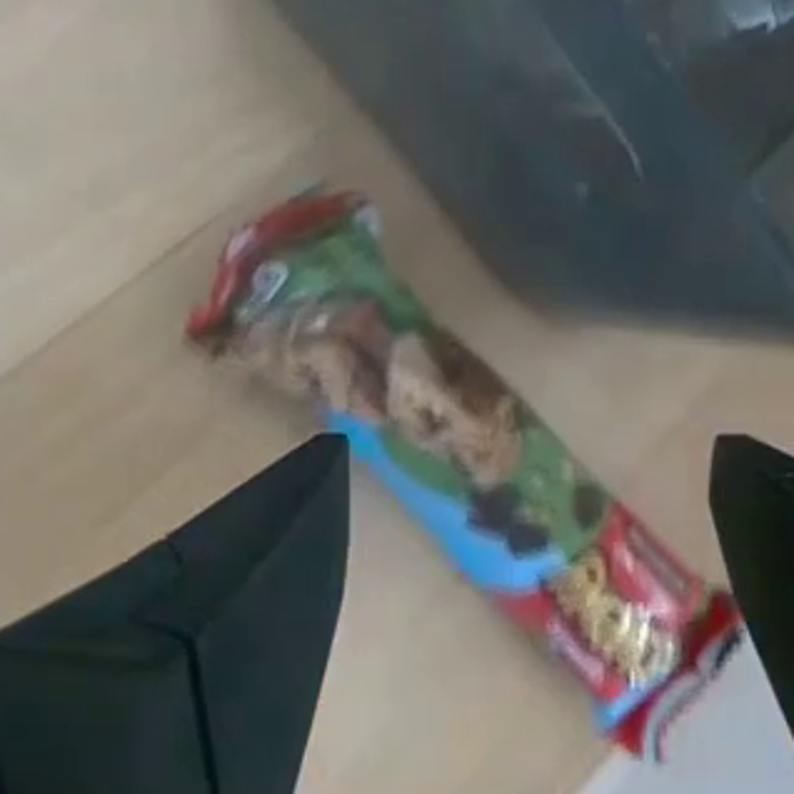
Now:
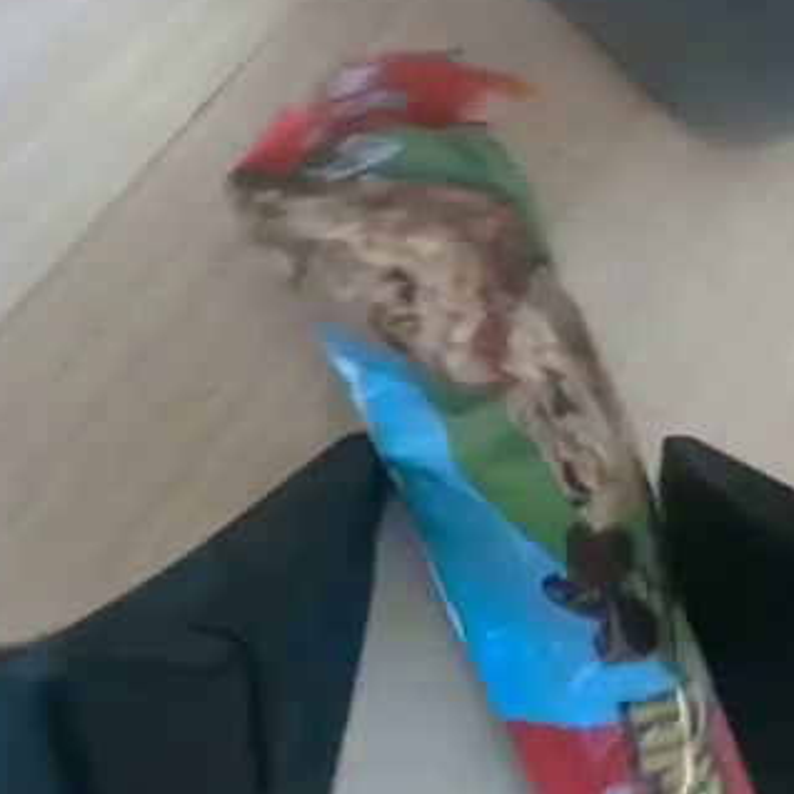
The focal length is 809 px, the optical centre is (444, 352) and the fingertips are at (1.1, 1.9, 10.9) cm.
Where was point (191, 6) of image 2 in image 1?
[179, 179]
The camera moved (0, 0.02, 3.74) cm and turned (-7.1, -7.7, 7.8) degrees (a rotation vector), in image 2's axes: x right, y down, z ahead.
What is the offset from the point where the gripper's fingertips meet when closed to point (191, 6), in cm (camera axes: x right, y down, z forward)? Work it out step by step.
In image 1: (179, 179)
Lens distortion: small
Without the rotation = (179, 179) rotated by (7.1, 7.7, -7.8) degrees = (261, 110)
Parallax in y = 110 - 6 = 104 px
Pixels from centre = 110 - 352 = -242 px
Depth = (focal length * move down - pixels from centre * move ahead) / parallax = (809 * 0.02 - (-242) * 3.74) / 104 = (16.18 - (-905.08)) / 104 = 921.26 / 104 = 8.9 cm
Right of the camera = (x - centre x) * depth / focal length = (191 - 444) * 8.9 / 809 = -2.8 cm
Down from the camera = (y - centre y) * depth / focal length = (6 - 352) * 8.9 / 809 = -3.8 cm
From the fingertips = (right, down, depth) - fingertips = (-2.8, -3.8, 8.9) - (1.1, 1.9, 10.9) = (-3.9, -5.7, -2.0) cm
Between the fingers? no
